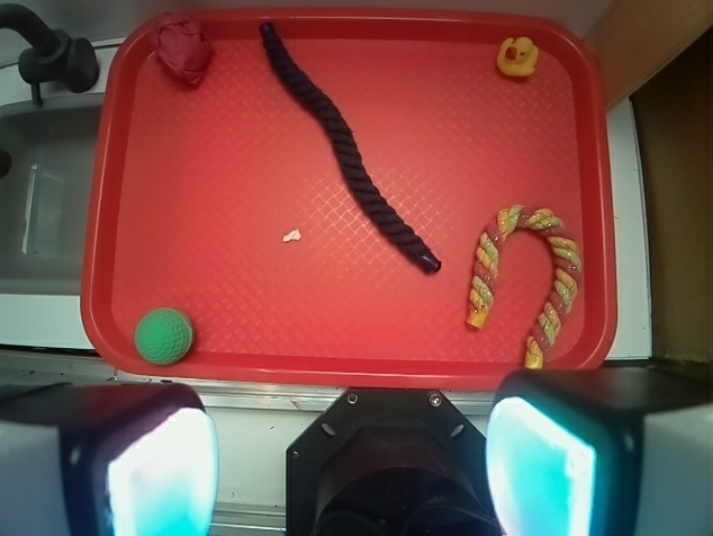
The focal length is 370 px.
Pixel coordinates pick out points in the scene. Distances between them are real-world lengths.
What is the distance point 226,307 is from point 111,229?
0.13 m

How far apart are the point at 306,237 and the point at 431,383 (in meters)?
0.16

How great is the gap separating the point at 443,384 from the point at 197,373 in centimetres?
19.9

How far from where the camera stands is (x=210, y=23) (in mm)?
326

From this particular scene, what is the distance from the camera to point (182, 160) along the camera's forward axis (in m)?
0.33

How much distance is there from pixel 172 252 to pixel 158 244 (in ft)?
0.05

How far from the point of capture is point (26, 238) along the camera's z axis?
1.094ft

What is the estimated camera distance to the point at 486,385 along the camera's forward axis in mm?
293

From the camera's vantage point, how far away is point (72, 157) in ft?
1.12

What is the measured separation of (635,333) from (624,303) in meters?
0.03

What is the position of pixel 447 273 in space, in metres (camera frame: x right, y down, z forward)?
(0.078, 0.004, 0.323)

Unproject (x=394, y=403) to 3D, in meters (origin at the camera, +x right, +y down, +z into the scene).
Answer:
(0.030, 0.107, 0.293)

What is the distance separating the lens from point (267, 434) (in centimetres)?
31.2

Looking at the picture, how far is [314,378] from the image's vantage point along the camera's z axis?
0.966ft

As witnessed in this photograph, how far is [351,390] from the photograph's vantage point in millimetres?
297

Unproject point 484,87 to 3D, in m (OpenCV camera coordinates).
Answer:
(0.118, -0.167, 0.342)

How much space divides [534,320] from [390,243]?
13.9 cm

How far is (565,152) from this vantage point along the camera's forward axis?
0.34 meters
